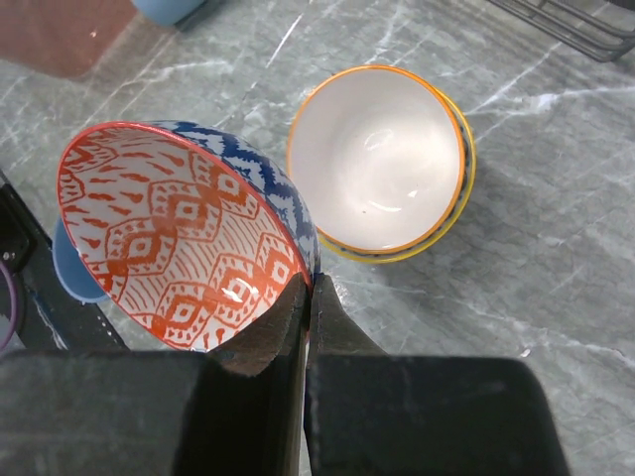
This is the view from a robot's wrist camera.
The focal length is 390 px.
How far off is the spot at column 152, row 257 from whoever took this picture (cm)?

18.9

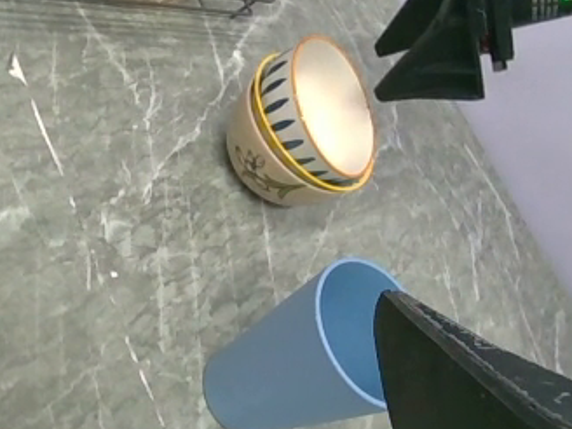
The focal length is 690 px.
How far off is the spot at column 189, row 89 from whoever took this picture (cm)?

57.5

